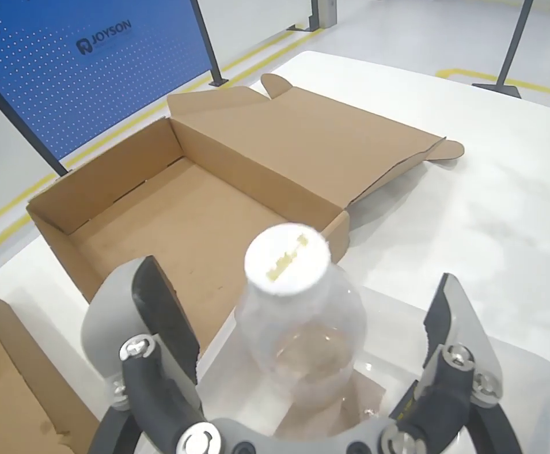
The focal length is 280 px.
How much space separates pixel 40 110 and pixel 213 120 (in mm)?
2047

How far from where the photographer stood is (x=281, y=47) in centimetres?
285.8

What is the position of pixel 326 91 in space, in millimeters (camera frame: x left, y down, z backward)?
(-100, -261, -552)

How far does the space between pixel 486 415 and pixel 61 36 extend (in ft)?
8.064

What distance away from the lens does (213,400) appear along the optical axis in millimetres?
231

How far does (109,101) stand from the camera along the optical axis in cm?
211.7

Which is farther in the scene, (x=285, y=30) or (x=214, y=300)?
(x=285, y=30)

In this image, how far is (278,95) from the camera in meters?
0.555

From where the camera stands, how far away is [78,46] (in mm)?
1847

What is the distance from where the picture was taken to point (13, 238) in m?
1.745

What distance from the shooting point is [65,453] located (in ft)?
0.720

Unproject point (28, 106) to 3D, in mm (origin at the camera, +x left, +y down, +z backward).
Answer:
(1487, -729, -1776)

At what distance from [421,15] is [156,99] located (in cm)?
280.3

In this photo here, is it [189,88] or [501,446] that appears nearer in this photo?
[501,446]

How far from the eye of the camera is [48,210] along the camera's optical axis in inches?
14.36

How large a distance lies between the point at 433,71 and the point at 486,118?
212.9 cm

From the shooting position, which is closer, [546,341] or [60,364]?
[546,341]

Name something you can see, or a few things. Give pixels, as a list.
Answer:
- white cap (288, 258)
